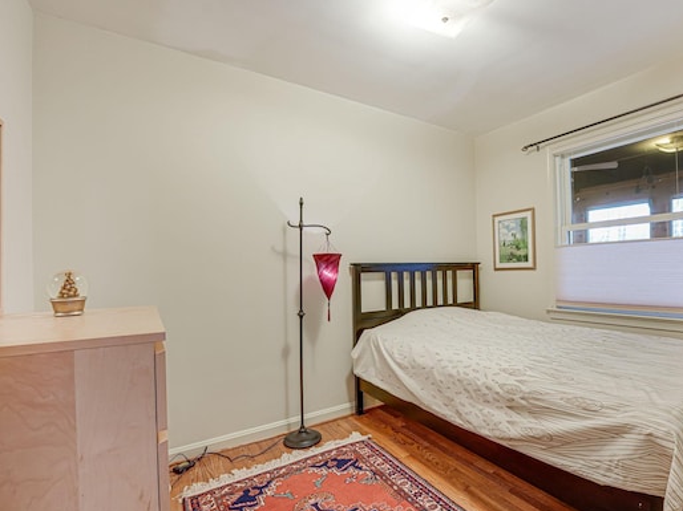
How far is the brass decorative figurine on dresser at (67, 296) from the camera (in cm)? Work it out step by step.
Edges: (68, 269), (68, 316)
Actual size ≈ 17.9 cm
Size in pixels = 316 - 269 = 47 px
Focal length ≈ 370 px
Distance = focal length · actual size / size in pixels = 370 · 17.9 / 47 = 140.9 cm
